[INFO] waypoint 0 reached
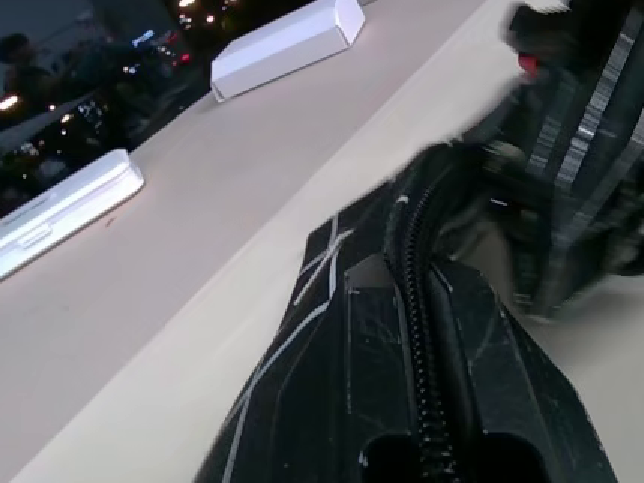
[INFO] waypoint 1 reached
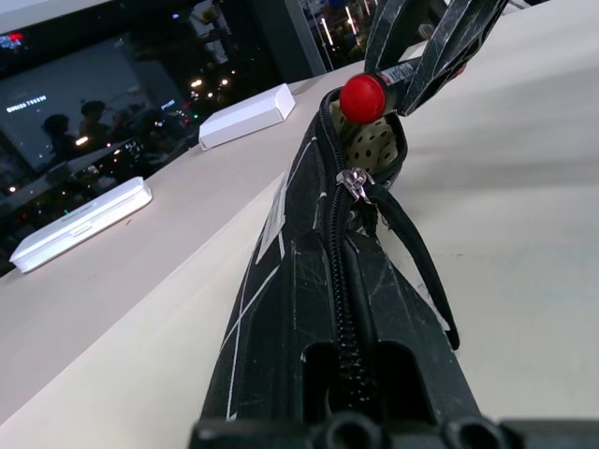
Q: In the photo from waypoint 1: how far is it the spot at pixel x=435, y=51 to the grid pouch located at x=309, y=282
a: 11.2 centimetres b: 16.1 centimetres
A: a
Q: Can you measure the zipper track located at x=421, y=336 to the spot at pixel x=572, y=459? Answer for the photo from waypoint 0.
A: 2.1 centimetres
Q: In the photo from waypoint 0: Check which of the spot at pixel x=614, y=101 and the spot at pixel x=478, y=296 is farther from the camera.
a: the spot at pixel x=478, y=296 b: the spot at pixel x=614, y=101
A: b
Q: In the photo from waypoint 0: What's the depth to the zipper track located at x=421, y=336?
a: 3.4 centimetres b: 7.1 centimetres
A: b
